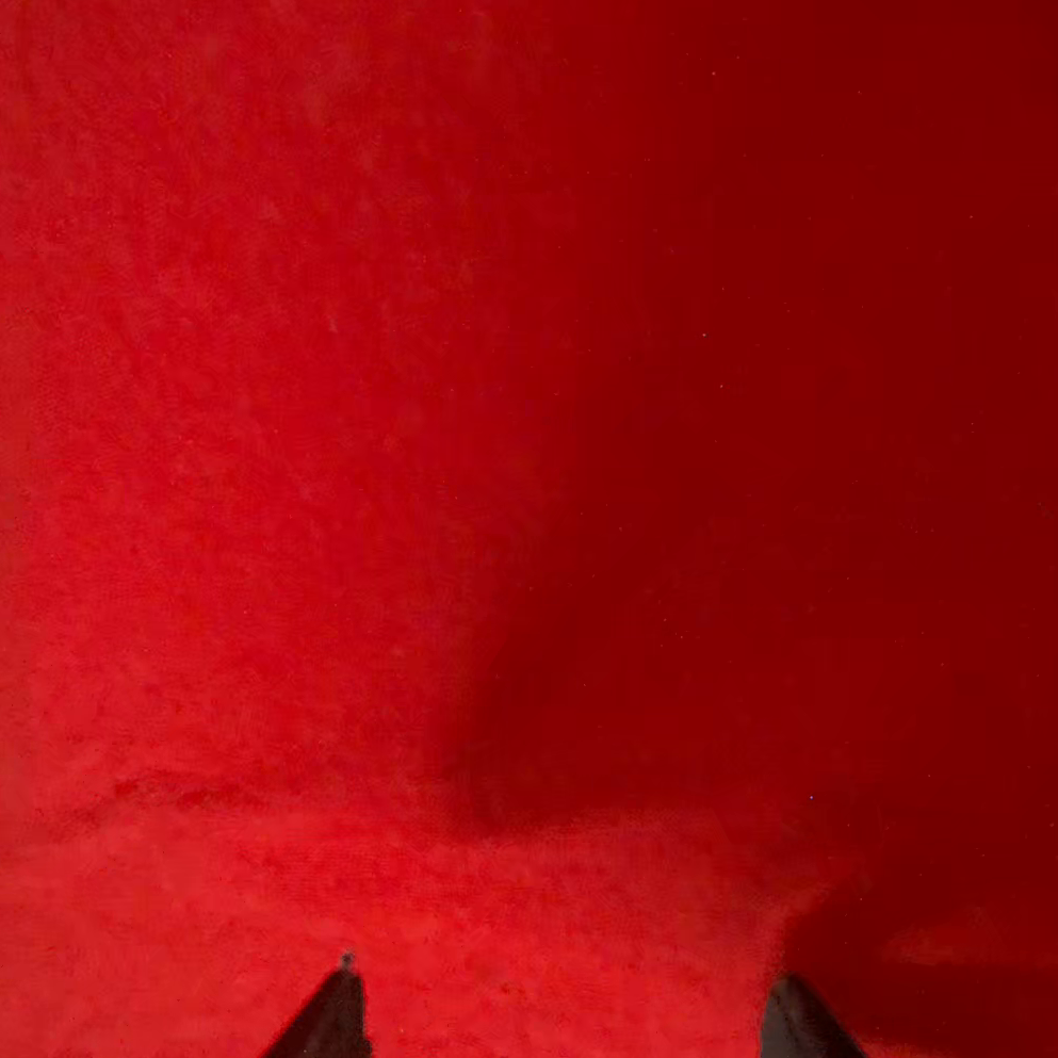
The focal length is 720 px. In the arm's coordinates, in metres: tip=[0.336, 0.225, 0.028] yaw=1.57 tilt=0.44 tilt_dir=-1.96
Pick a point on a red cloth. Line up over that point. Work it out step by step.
Red cloth: at (474, 401)
Spot straight below the gripper: (600, 930)
Gap right in the picture ≈ -0.017 m
Gap up in the picture ≈ 0.071 m
Picture right, in the arm's axes = (cos(yaw), sin(yaw)) = (cos(1.57), sin(1.57)) = (0.001, 1.000)
Picture up, in the arm's axes = (-sin(yaw), cos(yaw)) = (-1.000, 0.001)
Move = gap right × picture right + gap up × picture up = -0.017 × (0.001, 1.000) + 0.071 × (-1.000, 0.001) = (-0.071, -0.017) m
Goal = tip + move = (0.336, 0.225) + (-0.071, -0.017) = (0.265, 0.208) m
Distance to move = √((-0.071)² + (-0.017)²) = 0.073 m
Lined up before moving (within 0.02 m)? 0.073 ≥ 0.02, so no
